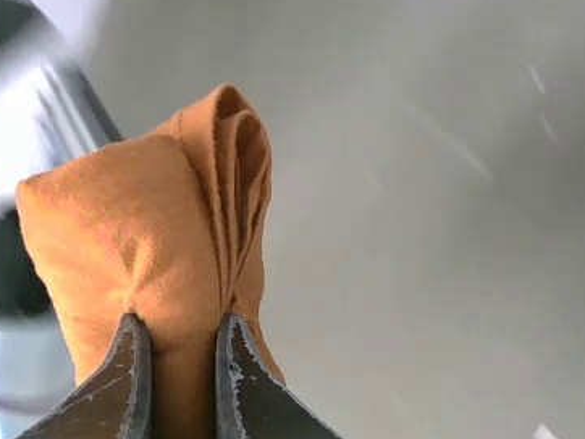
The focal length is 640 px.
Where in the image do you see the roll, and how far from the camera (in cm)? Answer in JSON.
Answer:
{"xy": [152, 228], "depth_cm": 13.0}

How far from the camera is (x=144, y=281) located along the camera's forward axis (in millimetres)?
128

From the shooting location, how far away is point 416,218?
1.025 feet

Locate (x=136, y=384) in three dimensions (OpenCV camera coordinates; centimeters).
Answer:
(-2.4, 2.6, 9.5)

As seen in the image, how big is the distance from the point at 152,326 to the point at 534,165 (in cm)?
19.5

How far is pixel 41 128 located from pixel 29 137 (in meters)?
0.022

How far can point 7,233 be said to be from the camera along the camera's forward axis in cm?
44.1

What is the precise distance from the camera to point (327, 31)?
36.5 cm

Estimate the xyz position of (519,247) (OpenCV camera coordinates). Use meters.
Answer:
(0.092, 0.012, 0.273)

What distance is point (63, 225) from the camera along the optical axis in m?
0.134

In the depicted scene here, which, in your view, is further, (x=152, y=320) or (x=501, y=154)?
(x=501, y=154)

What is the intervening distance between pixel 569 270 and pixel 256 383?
192mm

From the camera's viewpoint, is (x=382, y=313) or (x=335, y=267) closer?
(x=382, y=313)

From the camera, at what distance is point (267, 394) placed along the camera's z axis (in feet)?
0.312

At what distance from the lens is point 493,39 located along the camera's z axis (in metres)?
0.285

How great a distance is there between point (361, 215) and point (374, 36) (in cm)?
9.3

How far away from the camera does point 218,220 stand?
0.134 meters

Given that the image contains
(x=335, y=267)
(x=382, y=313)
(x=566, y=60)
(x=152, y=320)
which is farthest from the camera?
(x=335, y=267)
